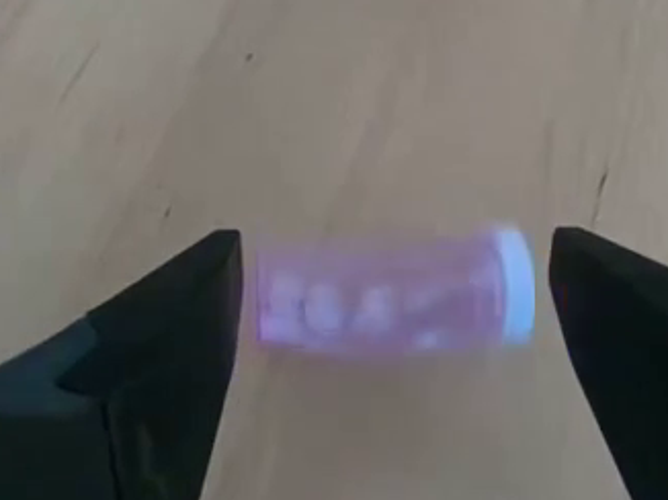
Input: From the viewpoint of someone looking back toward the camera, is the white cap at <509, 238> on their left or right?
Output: left
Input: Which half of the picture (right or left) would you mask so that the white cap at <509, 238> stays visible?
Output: left
